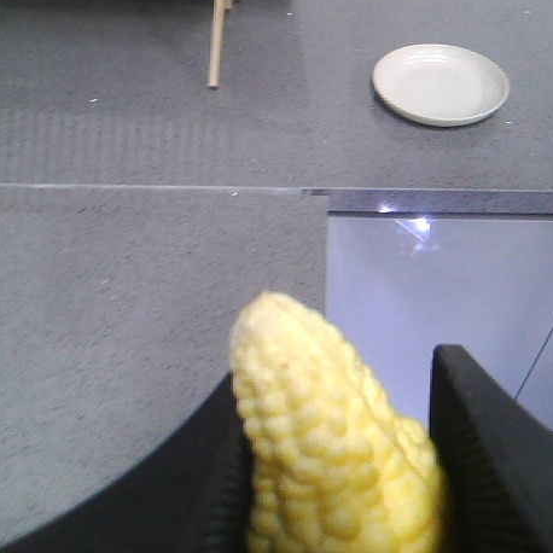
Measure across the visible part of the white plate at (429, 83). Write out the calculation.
Actual size ≈ 20.2 cm
Edges: (373, 74), (507, 96)
Apparent size = √((507 − 373)² + (96 − 74)²) = 136 px
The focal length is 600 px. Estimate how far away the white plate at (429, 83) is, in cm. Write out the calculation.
Depth = focal length × actual size ÷ apparent size = 600 × 20.2 ÷ 136 = 89.1 cm
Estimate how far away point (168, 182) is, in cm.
74.6
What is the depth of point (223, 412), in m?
0.091
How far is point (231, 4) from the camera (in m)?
1.047
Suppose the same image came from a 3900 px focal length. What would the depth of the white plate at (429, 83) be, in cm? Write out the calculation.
Depth = focal length × actual size ÷ apparent size = 3900 × 20.2 ÷ 136 = 579.3 cm
